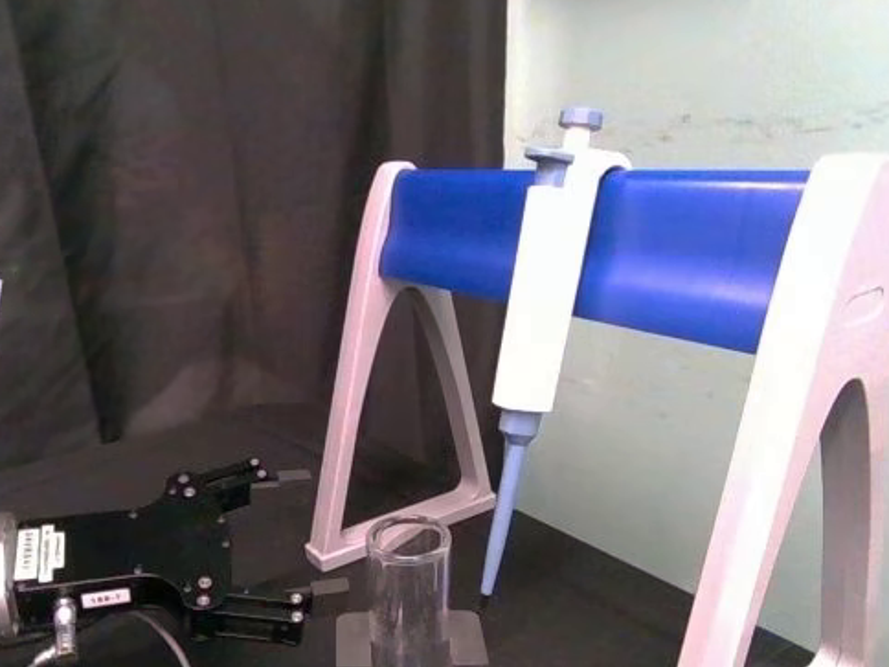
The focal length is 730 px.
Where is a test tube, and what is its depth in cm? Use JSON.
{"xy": [405, 621], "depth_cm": 13.9}
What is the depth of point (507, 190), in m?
0.384
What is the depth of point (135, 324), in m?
0.755
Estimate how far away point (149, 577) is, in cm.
32.9
